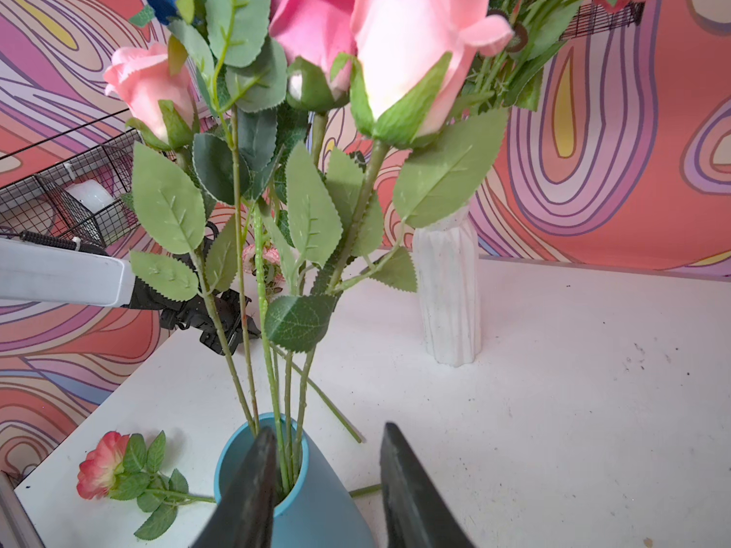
**Question:** Distance and direction, both horizontal and vertical, from the gripper's aim to the pink rose at pixel x=421, y=16? Use centimetres. Round it.
**Answer:** Right by 3 cm, then up by 11 cm.

**Question:** How far is the white vase at pixel x=446, y=241 displaced sideways from the gripper fingers? Use centimetres. Round it.
**Answer:** Right by 14 cm.

**Question:** Report the horizontal and vertical correction that brings the gripper in line with the blue vase at pixel x=317, y=518. Use centimetres. Round it.
**Answer:** Left by 1 cm, then down by 17 cm.

**Question:** The long green stem at pixel x=236, y=156 — how much sideways and how much up or down to line up? Use centimetres. Round it.
**Answer:** Left by 5 cm, then up by 5 cm.

**Question:** Is the long green stem at pixel x=236, y=156 still farther away than 6 cm along the line the tool tip is pointing? Answer yes or no.
**Answer:** Yes.

**Question:** If the end effector travels 50 cm straight along where it's pointed, does it stop short of the white vase at pixel x=446, y=241? Answer yes or no.
**Answer:** No.

